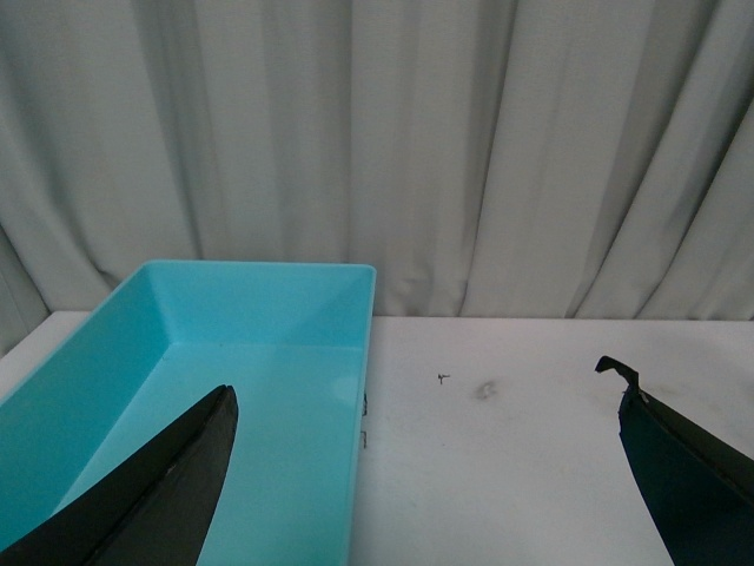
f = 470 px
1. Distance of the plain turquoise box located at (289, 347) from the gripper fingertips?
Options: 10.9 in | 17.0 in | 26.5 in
17.0 in
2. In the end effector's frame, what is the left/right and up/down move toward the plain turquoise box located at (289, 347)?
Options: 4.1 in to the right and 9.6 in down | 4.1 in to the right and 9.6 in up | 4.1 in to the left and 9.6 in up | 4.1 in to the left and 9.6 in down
4.1 in to the left and 9.6 in down
